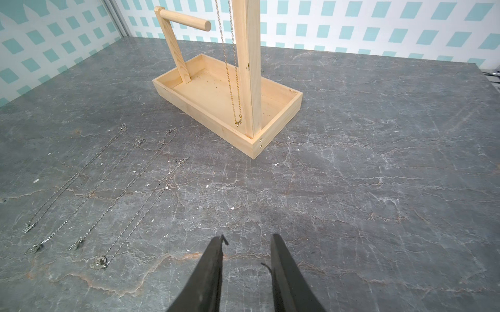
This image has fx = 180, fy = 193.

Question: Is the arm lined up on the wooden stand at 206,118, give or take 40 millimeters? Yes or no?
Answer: No

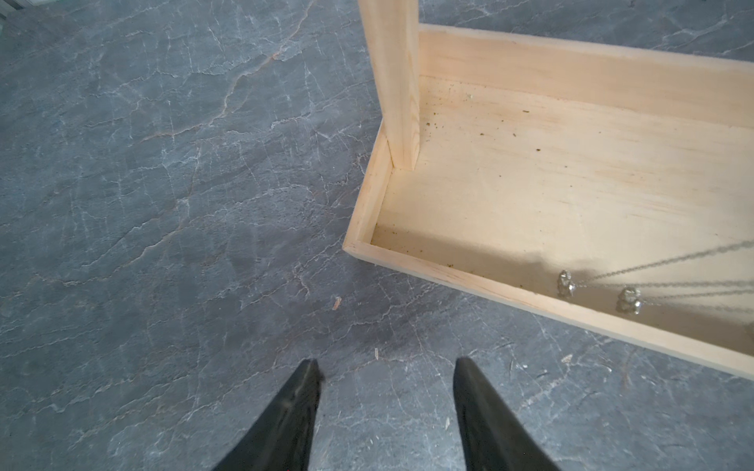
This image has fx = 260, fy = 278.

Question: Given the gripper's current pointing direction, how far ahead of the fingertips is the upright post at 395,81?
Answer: 67 millimeters

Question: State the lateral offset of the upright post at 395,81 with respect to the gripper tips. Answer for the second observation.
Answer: Right 7 millimeters

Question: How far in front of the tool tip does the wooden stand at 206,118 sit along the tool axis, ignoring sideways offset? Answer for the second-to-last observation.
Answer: 262 millimeters

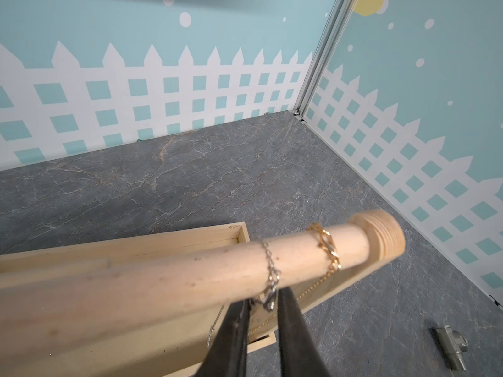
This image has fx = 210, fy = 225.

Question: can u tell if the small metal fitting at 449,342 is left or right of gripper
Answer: Right

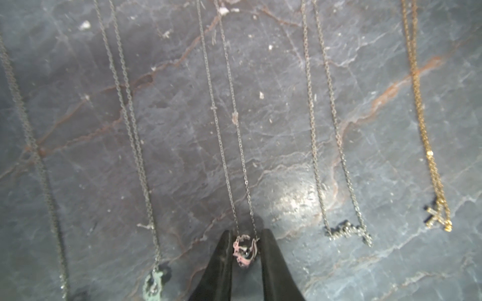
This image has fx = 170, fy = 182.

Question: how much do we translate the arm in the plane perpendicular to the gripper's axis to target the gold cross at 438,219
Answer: Right 123 millimeters and up 1 millimeter

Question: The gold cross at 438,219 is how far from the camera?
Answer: 106 millimeters

